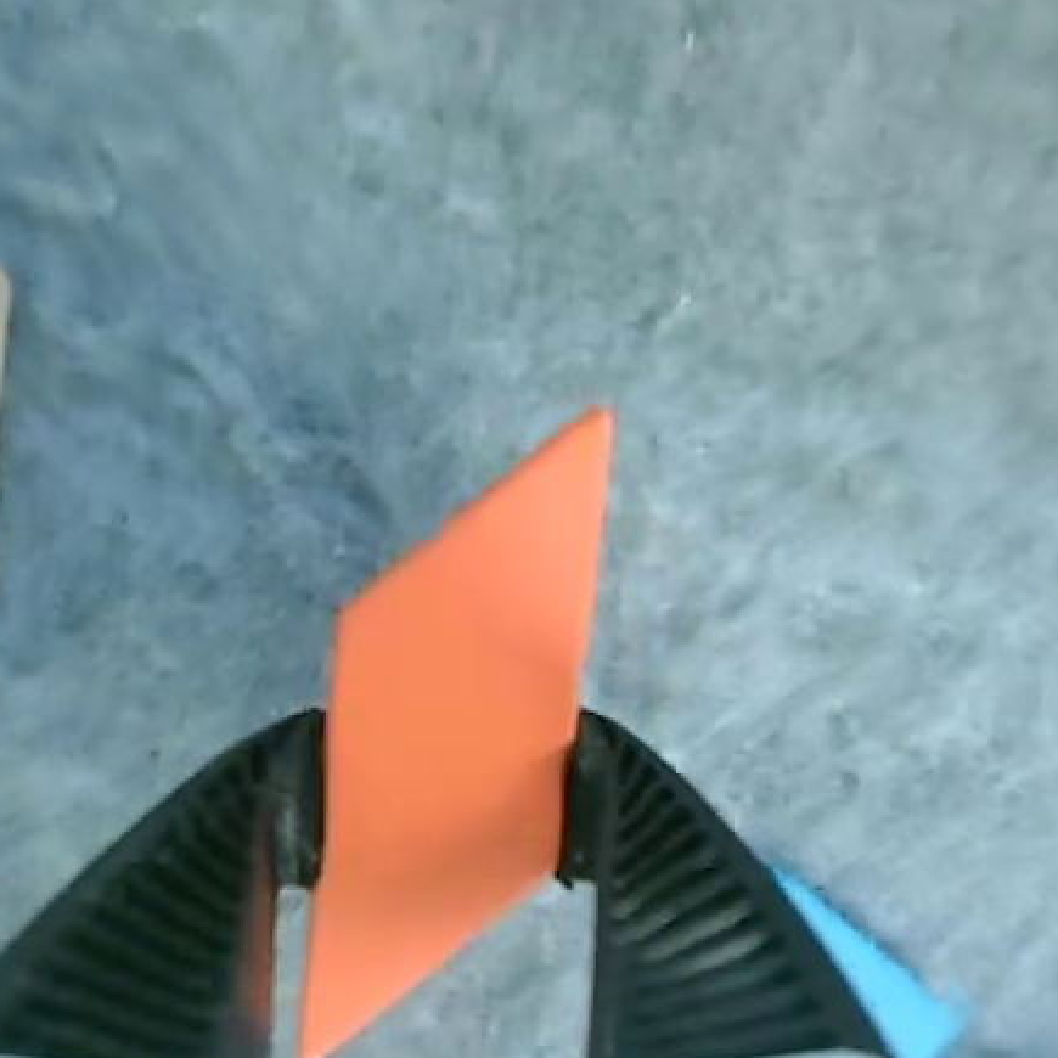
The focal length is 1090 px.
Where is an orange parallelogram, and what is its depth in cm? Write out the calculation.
Position in the image: (460, 648)
Edge pixels: (330, 722), (567, 749)
Span in pixels = √((567 - 330)² + (749 - 722)²) = 239 px
True span ≈ 2.5 cm
Depth = focal length · true span / span in pixels = 1090 · 2.5 / 239 = 11.4 cm
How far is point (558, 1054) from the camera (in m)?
0.153
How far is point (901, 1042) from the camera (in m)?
0.151
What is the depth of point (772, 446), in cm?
15.7
